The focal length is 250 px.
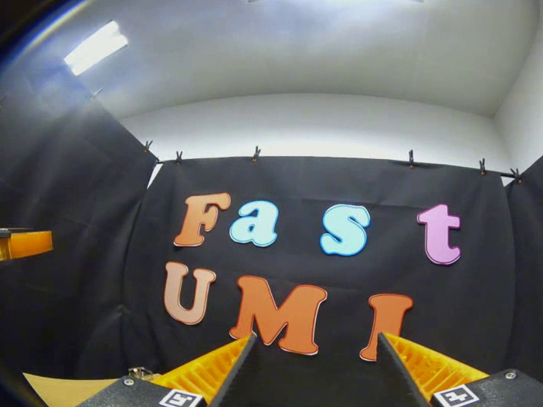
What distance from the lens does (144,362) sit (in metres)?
0.84

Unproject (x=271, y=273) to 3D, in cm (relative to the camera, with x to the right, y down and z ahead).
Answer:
(-0.5, 28.5, 86.7)

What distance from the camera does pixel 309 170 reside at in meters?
1.09

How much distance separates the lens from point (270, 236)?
0.96 meters

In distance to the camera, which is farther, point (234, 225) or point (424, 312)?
point (234, 225)

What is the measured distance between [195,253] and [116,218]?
1.816 feet

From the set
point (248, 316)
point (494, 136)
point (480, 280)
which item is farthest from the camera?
point (494, 136)

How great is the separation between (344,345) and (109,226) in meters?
1.26

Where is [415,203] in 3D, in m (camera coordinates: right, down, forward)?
(0.535, -0.011, 0.816)

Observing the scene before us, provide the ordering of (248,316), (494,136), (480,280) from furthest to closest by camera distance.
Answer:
(494,136)
(248,316)
(480,280)

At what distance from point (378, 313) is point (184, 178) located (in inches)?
47.17

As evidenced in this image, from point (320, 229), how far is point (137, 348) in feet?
3.60

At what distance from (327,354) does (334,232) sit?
1.618ft

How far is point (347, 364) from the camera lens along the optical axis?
598mm

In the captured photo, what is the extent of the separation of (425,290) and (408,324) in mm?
139

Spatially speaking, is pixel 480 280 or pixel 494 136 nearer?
pixel 480 280

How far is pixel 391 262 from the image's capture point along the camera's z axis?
0.72m

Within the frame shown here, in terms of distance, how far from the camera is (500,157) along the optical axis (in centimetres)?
175.6

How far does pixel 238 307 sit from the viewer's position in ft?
2.77

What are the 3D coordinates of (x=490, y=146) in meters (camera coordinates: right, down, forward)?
(2.339, -0.830, 1.867)

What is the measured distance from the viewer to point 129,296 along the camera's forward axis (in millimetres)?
1001

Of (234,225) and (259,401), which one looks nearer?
(259,401)

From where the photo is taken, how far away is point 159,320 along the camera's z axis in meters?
0.94
